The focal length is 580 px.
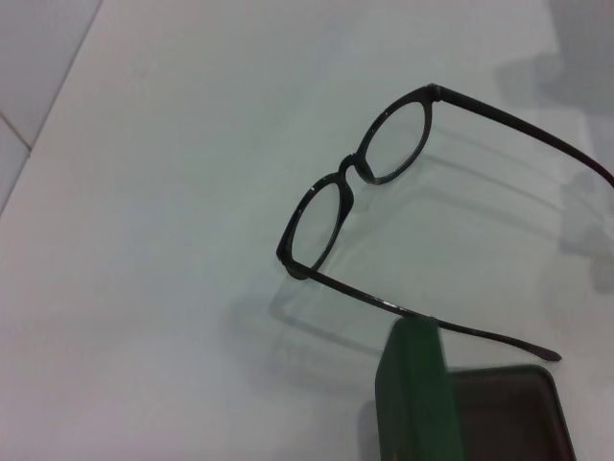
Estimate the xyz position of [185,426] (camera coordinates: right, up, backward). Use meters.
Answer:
(-0.061, -0.103, -0.311)

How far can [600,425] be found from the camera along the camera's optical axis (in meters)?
0.267

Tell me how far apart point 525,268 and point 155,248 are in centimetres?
23.0

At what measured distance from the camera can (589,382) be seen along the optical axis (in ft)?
0.915

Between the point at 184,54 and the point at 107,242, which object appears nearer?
the point at 107,242

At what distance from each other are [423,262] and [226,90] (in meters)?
0.228

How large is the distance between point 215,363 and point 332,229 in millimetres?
108

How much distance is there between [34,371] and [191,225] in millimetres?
130

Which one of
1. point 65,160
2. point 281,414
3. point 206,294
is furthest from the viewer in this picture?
point 65,160

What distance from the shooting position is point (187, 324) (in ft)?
1.145

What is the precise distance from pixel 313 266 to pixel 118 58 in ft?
1.006

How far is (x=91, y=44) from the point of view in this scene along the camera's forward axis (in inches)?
21.82

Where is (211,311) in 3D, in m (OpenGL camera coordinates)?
(-0.053, -0.047, -0.350)

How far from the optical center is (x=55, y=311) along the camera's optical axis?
0.377 meters

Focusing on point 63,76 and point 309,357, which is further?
point 63,76

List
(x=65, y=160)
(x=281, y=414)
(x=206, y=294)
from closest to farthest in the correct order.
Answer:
(x=281, y=414) < (x=206, y=294) < (x=65, y=160)

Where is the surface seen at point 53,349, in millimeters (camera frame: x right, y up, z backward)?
(-151, -71, -360)

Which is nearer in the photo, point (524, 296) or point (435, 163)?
point (524, 296)

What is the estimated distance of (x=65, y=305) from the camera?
1.239 ft

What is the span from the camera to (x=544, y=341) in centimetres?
29.5

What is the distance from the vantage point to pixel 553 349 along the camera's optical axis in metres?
0.292

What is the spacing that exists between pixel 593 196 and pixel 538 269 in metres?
0.059

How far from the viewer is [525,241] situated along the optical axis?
0.331 m
